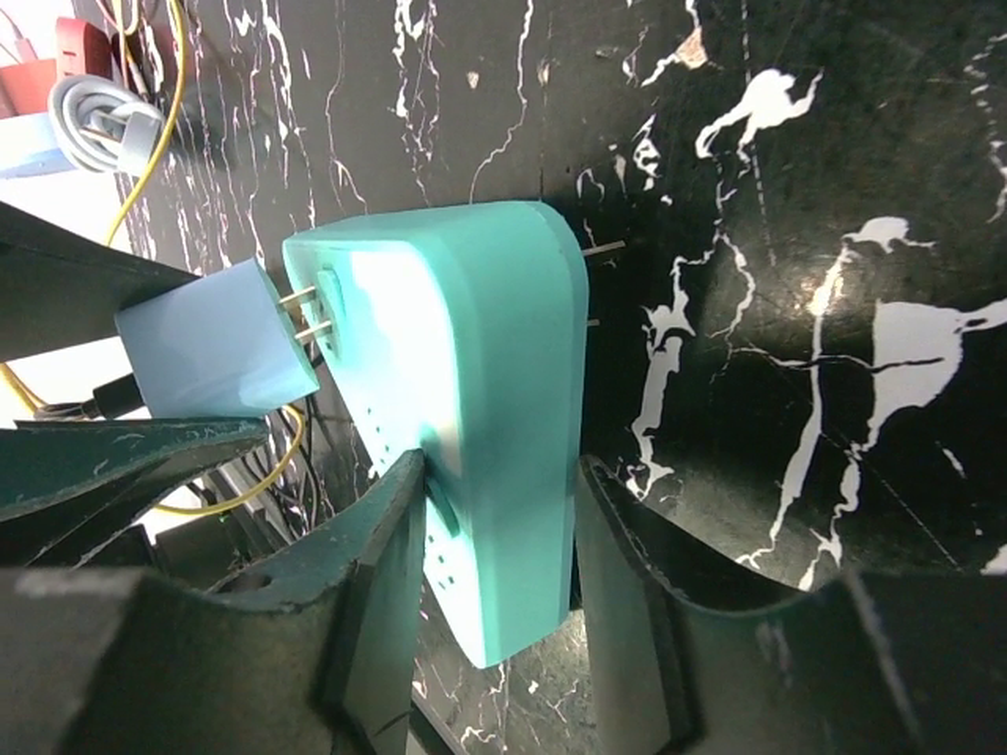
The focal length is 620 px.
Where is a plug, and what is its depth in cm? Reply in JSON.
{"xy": [214, 349], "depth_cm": 16.9}
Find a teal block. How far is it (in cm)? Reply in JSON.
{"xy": [457, 305], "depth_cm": 11.1}
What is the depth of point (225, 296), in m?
0.174
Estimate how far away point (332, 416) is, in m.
0.307
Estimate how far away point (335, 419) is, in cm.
30.5
